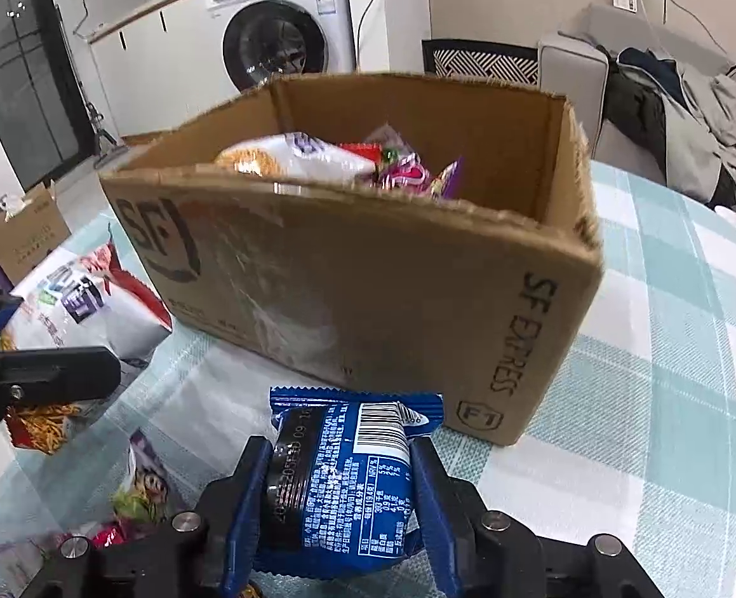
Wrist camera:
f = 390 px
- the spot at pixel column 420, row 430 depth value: 12.5 centimeters
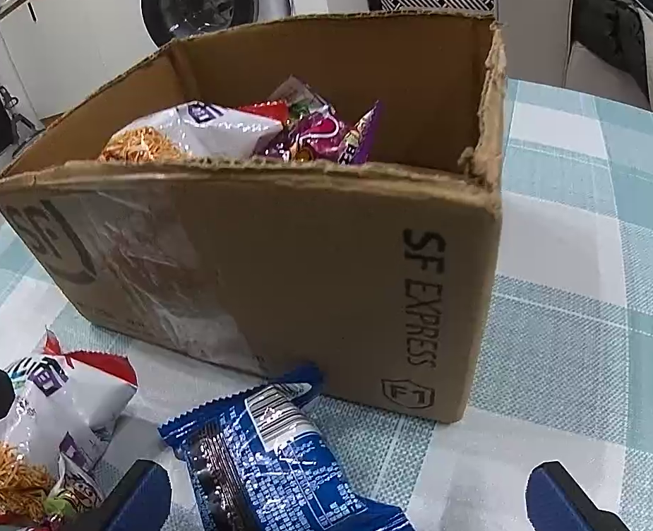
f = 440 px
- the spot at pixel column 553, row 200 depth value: 21.8 centimeters
